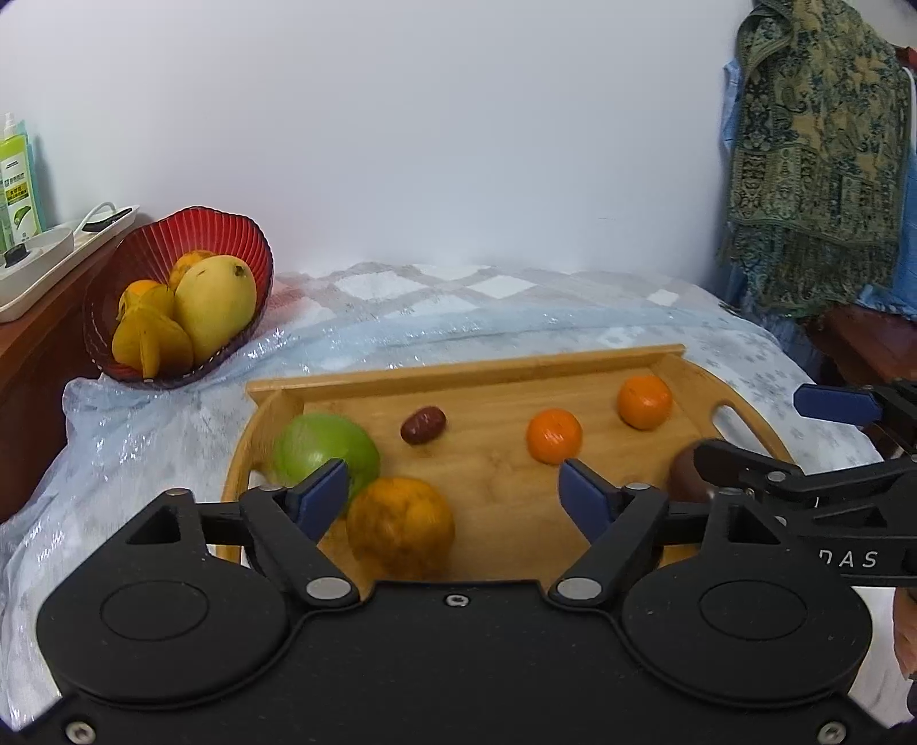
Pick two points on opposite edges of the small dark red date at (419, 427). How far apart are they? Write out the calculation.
Physical size ≈ 3.2 cm
Edges: (403, 439), (443, 412)
Size in the image = √((443 − 403)² + (439 − 412)²) = 48 px
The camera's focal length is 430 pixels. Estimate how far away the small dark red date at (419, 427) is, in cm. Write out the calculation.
Depth = focal length × physical size ÷ size in the image = 430 × 3.2 ÷ 48 = 28.7 cm
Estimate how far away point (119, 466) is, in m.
0.247
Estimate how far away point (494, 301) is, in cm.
48.4
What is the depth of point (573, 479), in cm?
12.8
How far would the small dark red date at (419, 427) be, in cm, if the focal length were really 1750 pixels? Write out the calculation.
Depth = focal length × physical size ÷ size in the image = 1750 × 3.2 ÷ 48 = 116.7 cm
